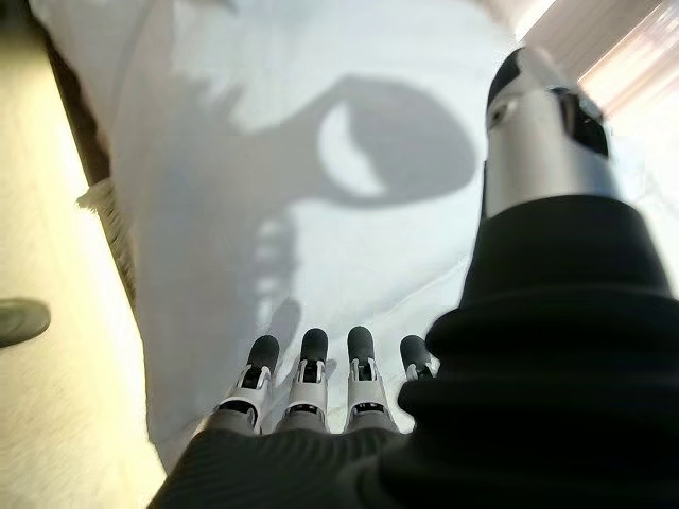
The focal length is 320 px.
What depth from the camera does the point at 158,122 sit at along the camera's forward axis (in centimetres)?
25.6

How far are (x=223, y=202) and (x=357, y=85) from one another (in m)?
0.149

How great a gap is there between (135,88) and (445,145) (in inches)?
10.18

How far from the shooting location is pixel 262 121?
261 millimetres

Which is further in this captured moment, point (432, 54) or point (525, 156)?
point (432, 54)

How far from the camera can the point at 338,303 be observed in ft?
0.724

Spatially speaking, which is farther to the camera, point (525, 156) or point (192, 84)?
point (192, 84)

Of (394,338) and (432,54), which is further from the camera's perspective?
(432,54)

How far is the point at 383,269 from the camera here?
0.235m

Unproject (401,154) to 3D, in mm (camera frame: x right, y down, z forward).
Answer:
(54, -84, 261)

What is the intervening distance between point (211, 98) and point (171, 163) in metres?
0.063

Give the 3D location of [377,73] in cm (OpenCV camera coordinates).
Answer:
(3.7, -15.8, 28.0)

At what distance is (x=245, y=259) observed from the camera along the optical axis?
0.742 ft

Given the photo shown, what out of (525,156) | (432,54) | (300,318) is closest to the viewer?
(525,156)

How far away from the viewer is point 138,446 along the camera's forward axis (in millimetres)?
381

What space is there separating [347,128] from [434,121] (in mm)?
74

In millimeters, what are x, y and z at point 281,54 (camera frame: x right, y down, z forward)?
(-44, -174, 279)

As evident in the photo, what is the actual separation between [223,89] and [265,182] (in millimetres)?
89

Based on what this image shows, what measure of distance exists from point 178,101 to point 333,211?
0.495 feet

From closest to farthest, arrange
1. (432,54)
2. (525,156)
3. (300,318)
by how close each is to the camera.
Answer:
1. (525,156)
2. (300,318)
3. (432,54)

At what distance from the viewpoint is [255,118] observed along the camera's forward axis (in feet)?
0.855

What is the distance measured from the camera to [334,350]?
0.206 meters

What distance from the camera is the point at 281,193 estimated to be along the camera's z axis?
24.5 cm
